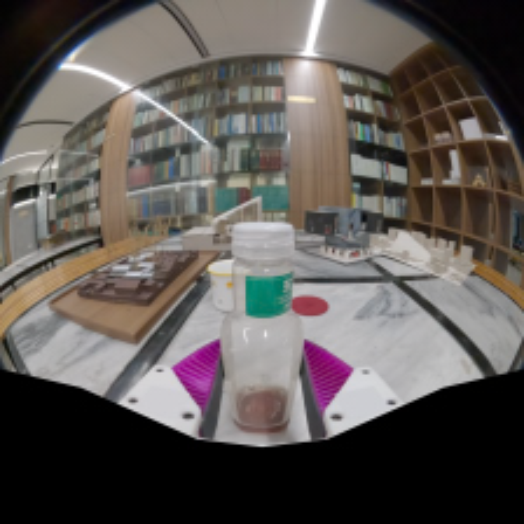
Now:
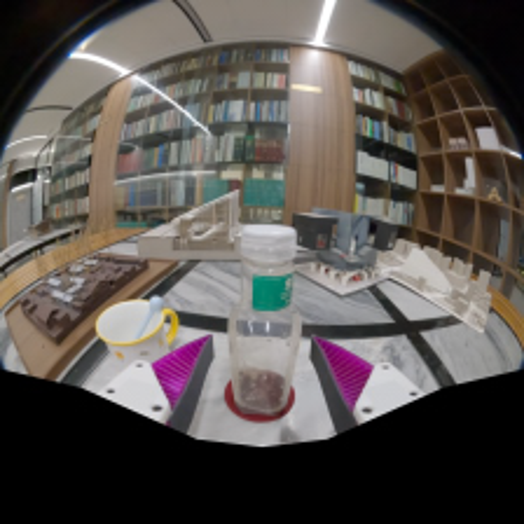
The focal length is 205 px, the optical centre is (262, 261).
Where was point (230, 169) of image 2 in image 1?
[238, 178]
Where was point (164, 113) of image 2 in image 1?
[171, 128]
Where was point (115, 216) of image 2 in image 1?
[129, 227]
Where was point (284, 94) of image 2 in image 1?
[281, 106]
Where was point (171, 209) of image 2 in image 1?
[185, 217]
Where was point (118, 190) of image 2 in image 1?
[130, 202]
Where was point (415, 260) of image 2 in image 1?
[401, 241]
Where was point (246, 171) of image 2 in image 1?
[252, 179]
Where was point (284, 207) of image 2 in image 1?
[288, 209]
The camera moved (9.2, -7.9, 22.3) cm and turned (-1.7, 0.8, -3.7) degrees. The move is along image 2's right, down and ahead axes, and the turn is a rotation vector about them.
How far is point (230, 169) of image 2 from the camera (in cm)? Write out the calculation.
In image 1: (238, 178)
Lens distortion: too large to triangulate
Estimated depth ≈ 201.5 cm
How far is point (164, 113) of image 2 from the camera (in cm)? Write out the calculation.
In image 1: (171, 128)
Lens distortion: too large to triangulate
Estimated depth ≈ 181.1 cm
